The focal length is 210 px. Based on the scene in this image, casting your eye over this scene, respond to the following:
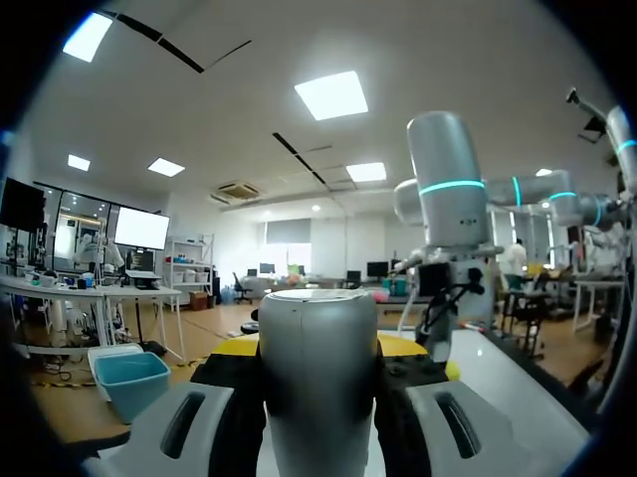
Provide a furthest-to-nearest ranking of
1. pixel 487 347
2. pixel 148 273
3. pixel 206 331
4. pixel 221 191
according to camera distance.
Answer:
pixel 221 191, pixel 206 331, pixel 148 273, pixel 487 347

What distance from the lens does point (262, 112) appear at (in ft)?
6.278

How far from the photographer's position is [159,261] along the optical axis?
3.632m

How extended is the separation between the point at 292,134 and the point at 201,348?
2825 millimetres

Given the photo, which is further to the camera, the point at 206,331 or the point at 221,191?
the point at 221,191

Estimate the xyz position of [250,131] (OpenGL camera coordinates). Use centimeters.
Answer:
(-91.7, 143.2, -224.3)

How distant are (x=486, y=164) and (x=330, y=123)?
258.4 centimetres

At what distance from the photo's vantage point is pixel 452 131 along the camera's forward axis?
8.20 inches

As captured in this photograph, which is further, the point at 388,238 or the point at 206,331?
the point at 388,238

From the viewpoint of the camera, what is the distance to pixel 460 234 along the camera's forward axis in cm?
21.5

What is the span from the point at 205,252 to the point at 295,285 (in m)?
3.439

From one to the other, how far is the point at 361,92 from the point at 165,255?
459.0cm

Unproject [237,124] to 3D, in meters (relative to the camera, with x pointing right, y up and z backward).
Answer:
(-1.030, 1.451, -2.062)

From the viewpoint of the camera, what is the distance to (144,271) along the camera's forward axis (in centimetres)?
154.0

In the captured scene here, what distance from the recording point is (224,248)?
5.090 meters

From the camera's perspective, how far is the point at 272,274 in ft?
17.993

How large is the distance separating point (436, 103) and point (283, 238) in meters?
4.740

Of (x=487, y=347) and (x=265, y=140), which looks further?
(x=265, y=140)

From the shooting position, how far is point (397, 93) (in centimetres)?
159.0

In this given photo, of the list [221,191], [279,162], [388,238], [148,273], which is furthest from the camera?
[388,238]

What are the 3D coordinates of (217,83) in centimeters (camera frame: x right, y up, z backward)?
(-101.0, 154.5, -136.4)

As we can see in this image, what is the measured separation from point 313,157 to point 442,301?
3.100 m

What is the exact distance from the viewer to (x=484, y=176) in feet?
9.345
